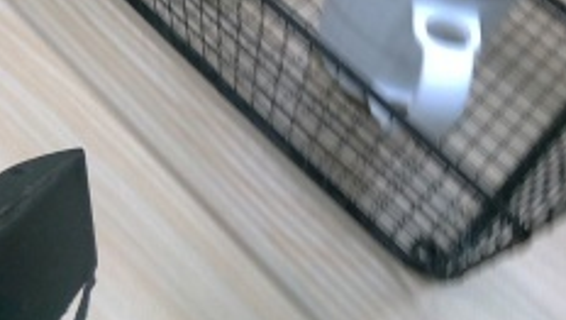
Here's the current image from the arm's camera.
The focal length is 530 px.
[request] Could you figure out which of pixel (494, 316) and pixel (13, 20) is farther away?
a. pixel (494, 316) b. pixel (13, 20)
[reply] b
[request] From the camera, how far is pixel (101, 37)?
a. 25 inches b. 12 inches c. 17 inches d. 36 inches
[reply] b
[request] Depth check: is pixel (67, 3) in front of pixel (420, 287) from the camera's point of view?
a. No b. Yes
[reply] a
